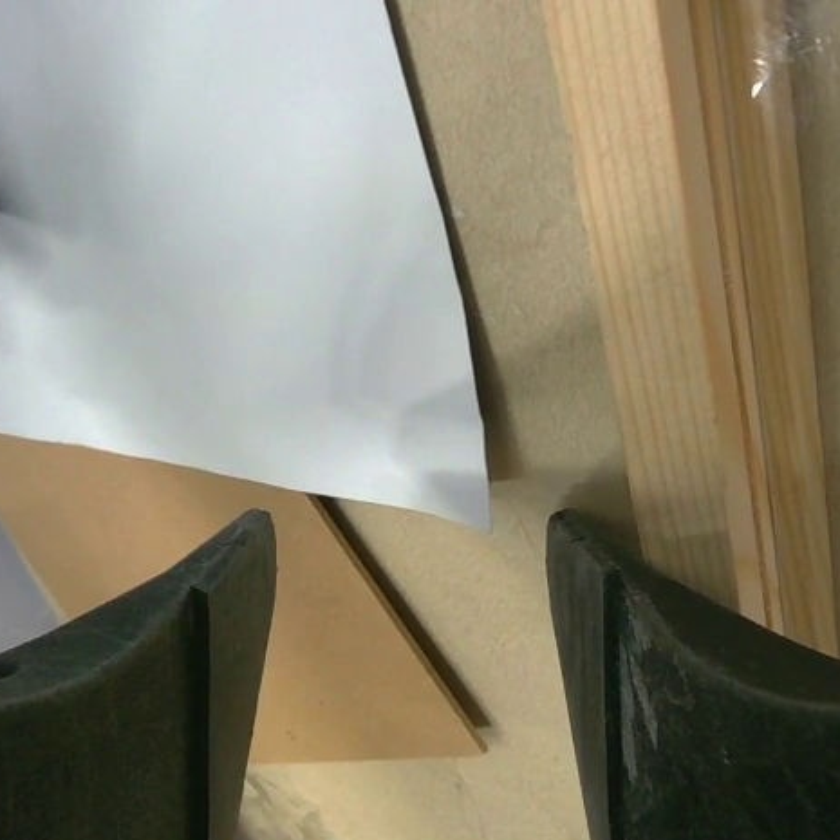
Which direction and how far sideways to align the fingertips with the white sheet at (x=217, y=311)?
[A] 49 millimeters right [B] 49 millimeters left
[B] 49 millimeters left
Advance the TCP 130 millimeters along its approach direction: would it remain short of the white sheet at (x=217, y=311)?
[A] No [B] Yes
[A] No
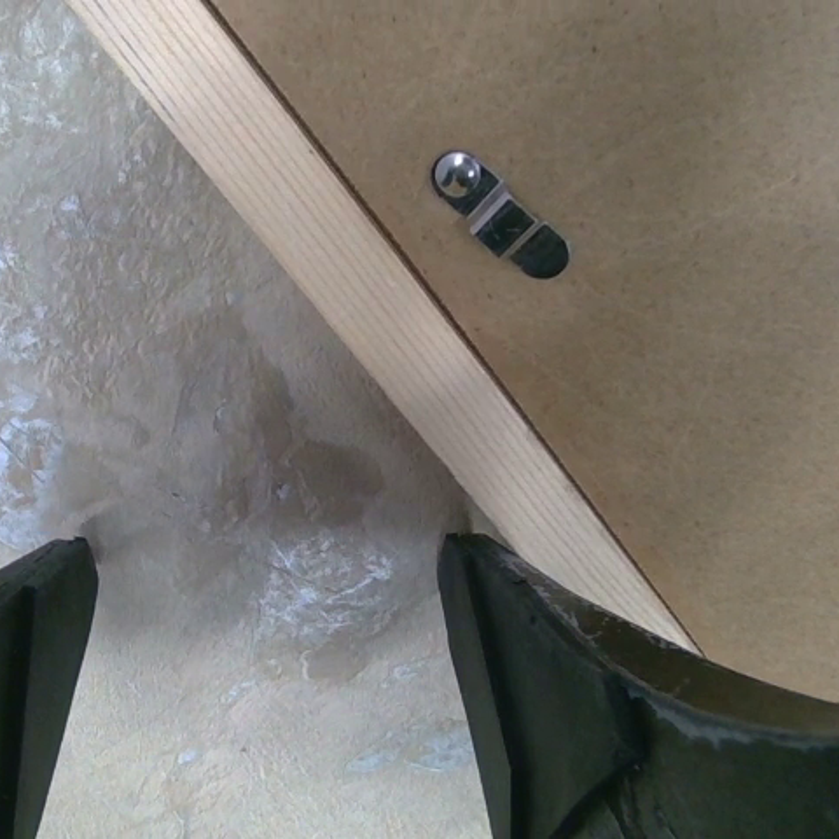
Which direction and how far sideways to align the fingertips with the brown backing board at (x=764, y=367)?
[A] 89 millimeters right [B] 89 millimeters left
[A] 89 millimeters right
